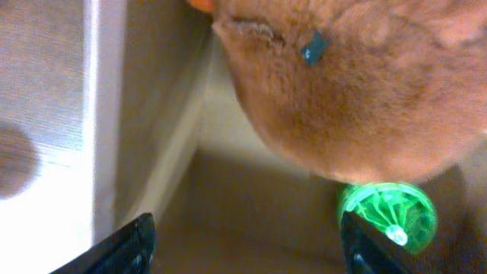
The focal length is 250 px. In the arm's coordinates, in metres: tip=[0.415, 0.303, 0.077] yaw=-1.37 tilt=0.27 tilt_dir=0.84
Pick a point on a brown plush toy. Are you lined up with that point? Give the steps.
Brown plush toy: pixel (364, 106)
Going straight down, the gripper lands at: (260, 163)
Gap right in the image ≈ 0.040 m
Gap up in the image ≈ 0.047 m
Image right, in the arm's axes = (cos(yaw), sin(yaw)) = (cos(-1.37), sin(-1.37)) = (0.199, -0.980)
Image up, in the arm's axes = (-sin(yaw), cos(yaw)) = (0.980, 0.199)
Move = gap right × image right + gap up × image up = 0.040 × (0.199, -0.980) + 0.047 × (0.980, 0.199) = (0.054, -0.030) m
Goal = tip + move = (0.415, 0.303) + (0.054, -0.030) = (0.469, 0.273) m
Length of the move = √(0.054² + (-0.030)²) = 0.062 m
Lined up (within 0.02 m)? 0.062 ≥ 0.02, so no
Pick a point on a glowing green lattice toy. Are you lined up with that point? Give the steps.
Glowing green lattice toy: pixel (391, 204)
Going straight down, the gripper lands at: (260, 163)
Gap right in the image ≈ 0.077 m
Gap up in the image ≈ -0.013 m
Image right, in the arm's axes = (cos(yaw), sin(yaw)) = (cos(-1.37), sin(-1.37)) = (0.199, -0.980)
Image up, in the arm's axes = (-sin(yaw), cos(yaw)) = (0.980, 0.199)
Move = gap right × image right + gap up × image up = 0.077 × (0.199, -0.980) + (-0.013) × (0.980, 0.199) = (0.003, -0.078) m
Goal = tip + move = (0.415, 0.303) + (0.003, -0.078) = (0.418, 0.225) m
Length of the move = √(0.003² + (-0.078)²) = 0.078 m
Lined up (within 0.02 m)? 0.078 ≥ 0.02, so no
